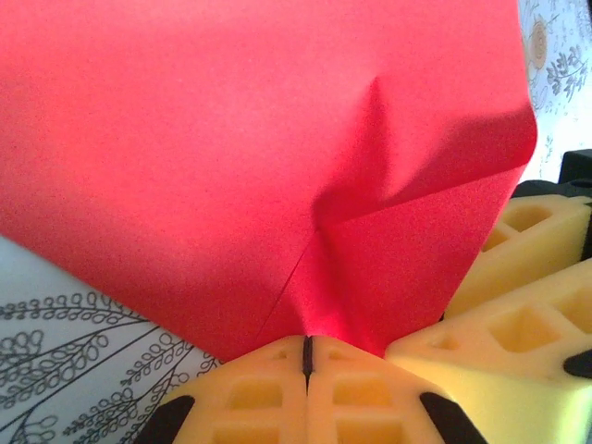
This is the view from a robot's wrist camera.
From this vantage point, how far off is the point at (297, 45)?
around 7.8 cm
Depth reading at the point at (516, 404)?
around 6.5 cm
what is distance of the point at (154, 146) to the camera
around 6.5 cm
